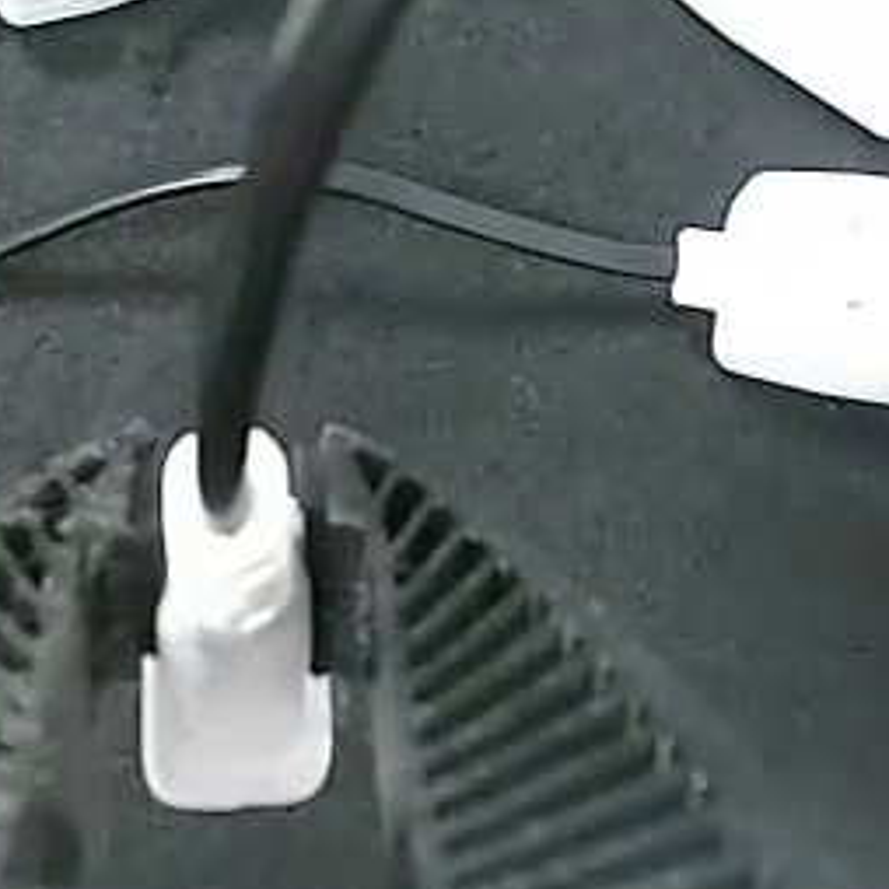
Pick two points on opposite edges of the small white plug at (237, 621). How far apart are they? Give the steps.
True size ≈ 1.2 cm
Opposite edges: (159, 621), (309, 621)
Size in pixels = 309 - 159 = 150 px
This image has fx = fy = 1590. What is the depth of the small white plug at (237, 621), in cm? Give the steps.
Depth = focal length · true size / size in pixels = 1590 · 1.2 / 150 = 12.7 cm
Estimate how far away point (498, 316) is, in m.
0.246
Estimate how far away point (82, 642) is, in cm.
11.0
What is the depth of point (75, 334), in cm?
25.1
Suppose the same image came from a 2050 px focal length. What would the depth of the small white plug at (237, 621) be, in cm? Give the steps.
Depth = focal length · true size / size in pixels = 2050 · 1.2 / 150 = 16.4 cm
